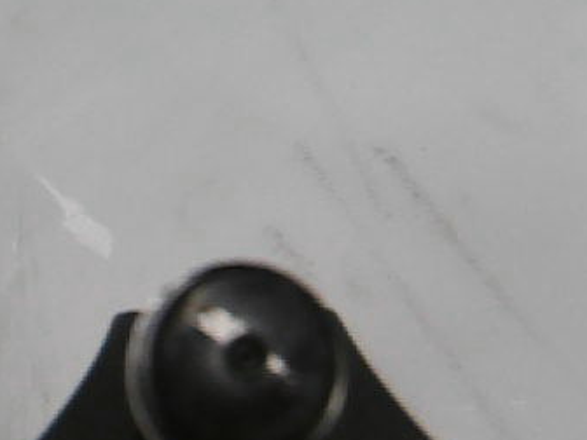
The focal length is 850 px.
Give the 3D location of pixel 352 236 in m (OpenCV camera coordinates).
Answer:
(0.018, 0.005, 0.273)

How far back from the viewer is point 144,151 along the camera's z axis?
30.1 centimetres

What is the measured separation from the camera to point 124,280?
0.963ft

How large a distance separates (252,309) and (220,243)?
212mm

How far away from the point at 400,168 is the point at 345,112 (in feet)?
0.088

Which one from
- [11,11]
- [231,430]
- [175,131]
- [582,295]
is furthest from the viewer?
[11,11]

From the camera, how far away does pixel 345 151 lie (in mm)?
279

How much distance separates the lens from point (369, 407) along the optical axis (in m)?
0.088

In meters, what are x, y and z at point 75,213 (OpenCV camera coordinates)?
(-0.078, -0.002, 0.304)

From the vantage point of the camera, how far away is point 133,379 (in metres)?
0.081

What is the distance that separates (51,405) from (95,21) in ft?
0.465

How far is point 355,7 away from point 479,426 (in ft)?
0.448

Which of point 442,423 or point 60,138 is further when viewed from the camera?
point 60,138

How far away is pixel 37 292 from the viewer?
0.302 m

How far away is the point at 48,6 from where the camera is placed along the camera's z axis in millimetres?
327

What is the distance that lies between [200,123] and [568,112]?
0.119 meters

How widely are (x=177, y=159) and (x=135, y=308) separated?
0.053 metres

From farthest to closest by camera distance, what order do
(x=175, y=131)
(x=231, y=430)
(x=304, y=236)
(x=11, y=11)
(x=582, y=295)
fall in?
(x=11, y=11), (x=175, y=131), (x=304, y=236), (x=582, y=295), (x=231, y=430)

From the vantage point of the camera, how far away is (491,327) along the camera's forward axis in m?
0.256

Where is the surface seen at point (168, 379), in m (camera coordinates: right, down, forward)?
(-0.011, 0.014, 0.075)

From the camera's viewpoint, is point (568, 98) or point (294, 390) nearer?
point (294, 390)

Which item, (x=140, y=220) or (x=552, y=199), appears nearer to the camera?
(x=552, y=199)

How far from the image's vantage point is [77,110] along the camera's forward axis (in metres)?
0.313
